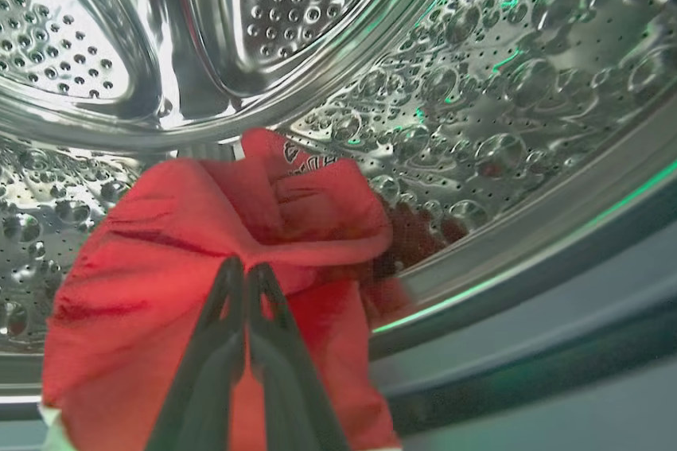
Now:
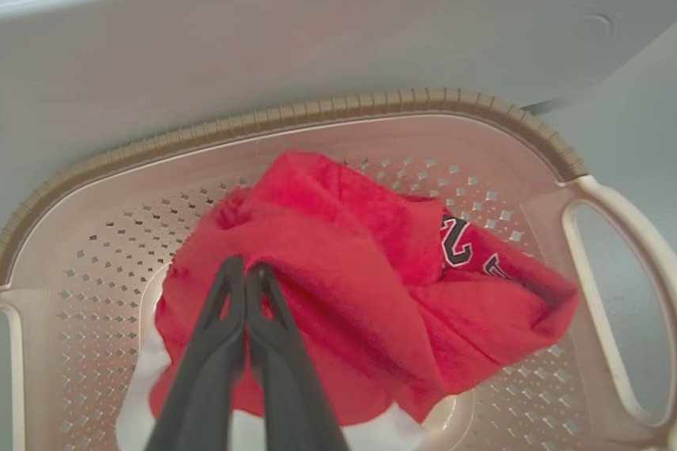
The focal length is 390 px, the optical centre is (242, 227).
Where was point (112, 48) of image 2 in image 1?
out of view
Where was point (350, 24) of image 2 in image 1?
out of view
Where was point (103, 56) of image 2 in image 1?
out of view
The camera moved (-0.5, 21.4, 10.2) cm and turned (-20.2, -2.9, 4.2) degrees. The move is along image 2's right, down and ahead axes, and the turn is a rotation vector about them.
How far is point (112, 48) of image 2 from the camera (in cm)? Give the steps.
In image 1: out of view, so can't triangulate
Depth by eye ≈ 14.9 cm
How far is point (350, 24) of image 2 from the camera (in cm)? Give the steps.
In image 1: out of view, so can't triangulate
Depth by eye ≈ 16.7 cm
